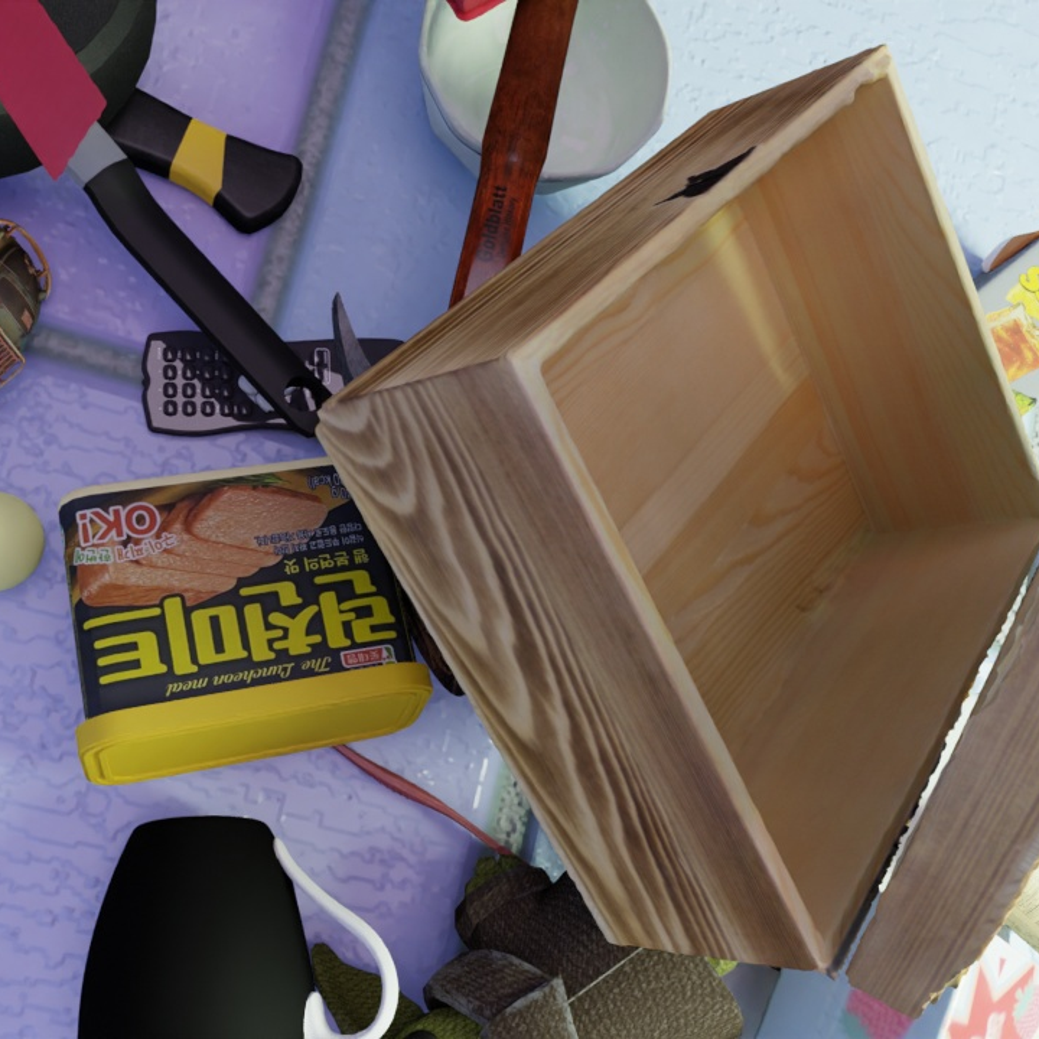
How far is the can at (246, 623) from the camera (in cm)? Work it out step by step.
Opposite edges: (76, 735), (430, 674)
Real span ≈ 14.2 cm
Span in the image = √((430 − 76)² + (735 − 674)²) = 359 px
Focal length ≈ 1320 px
Depth = focal length × real span ÷ span in the image = 1320 × 14.2 ÷ 359 = 52.2 cm
